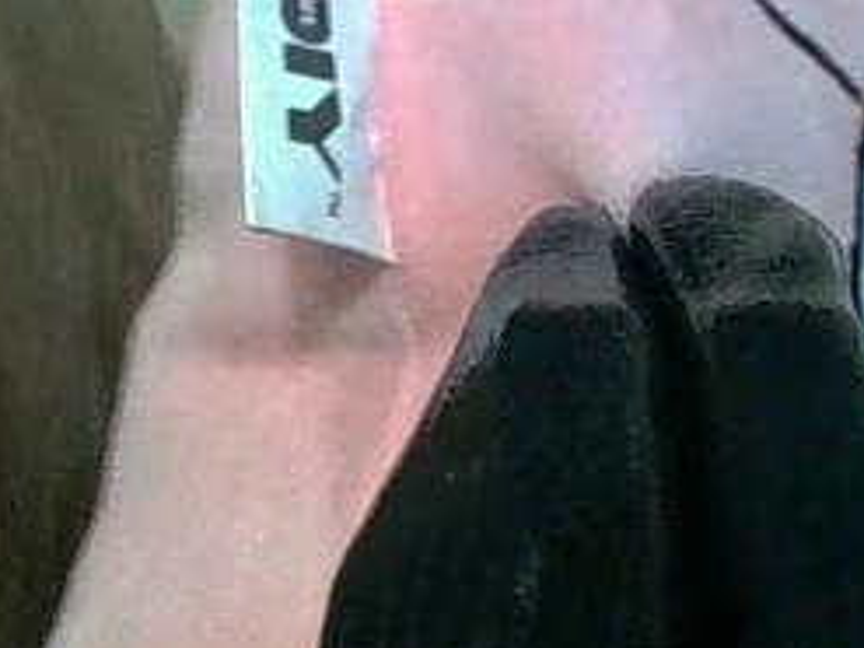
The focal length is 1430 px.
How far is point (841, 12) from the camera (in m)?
0.146
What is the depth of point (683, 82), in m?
0.125
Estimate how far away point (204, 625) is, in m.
0.126
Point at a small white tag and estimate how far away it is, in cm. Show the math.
Position in the image: (299, 5)
Endpoints: (243, 96), (372, 89)
Apparent size = sqrt((372 - 243)**2 + (96 - 89)**2) = 129 px
Physical size ~ 1.2 cm
Distance = focal length * physical size / apparent size = 1430 * 1.2 / 129 = 13.3 cm
